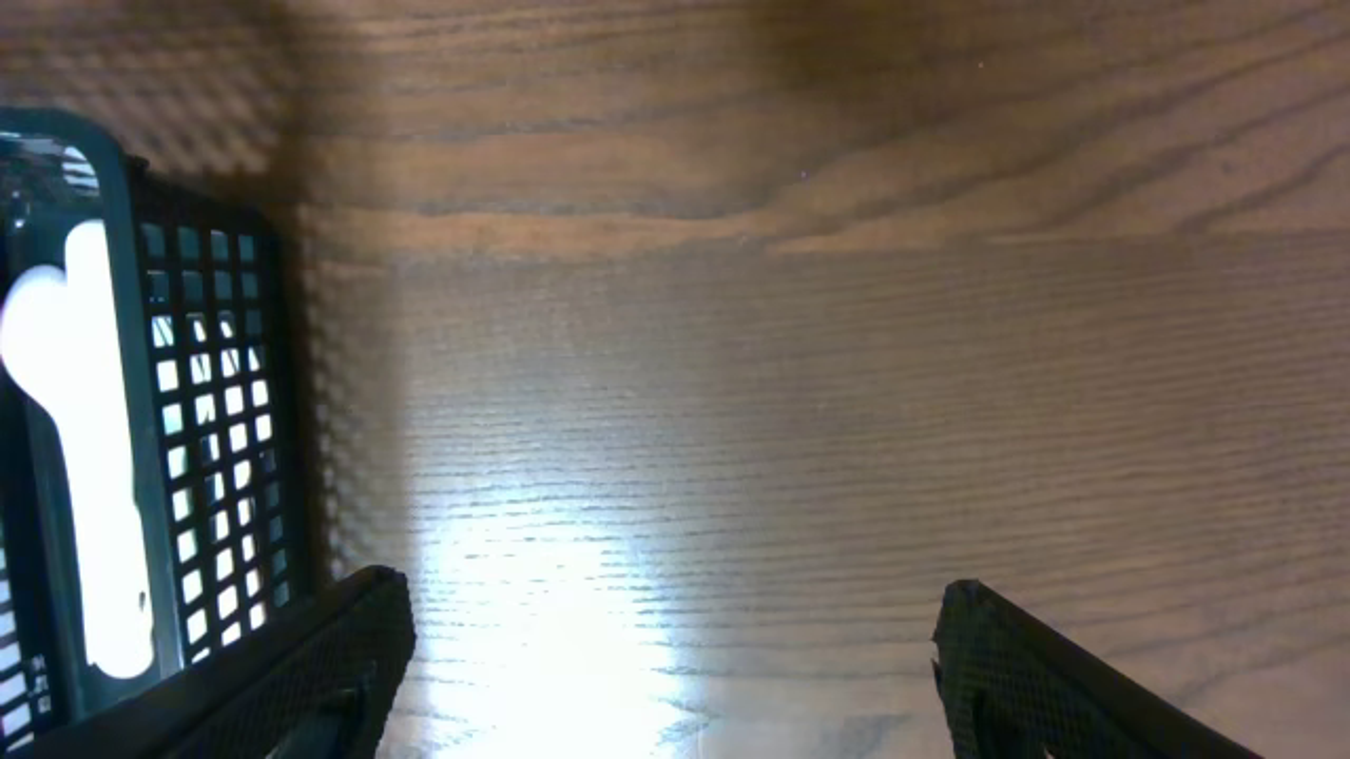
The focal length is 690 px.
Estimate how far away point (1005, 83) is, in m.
0.231
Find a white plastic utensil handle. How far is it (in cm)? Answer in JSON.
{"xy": [58, 317], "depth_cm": 24.3}
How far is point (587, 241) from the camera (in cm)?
24.4
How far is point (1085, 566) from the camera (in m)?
0.253
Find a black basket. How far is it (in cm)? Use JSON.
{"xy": [195, 249], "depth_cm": 19.6}
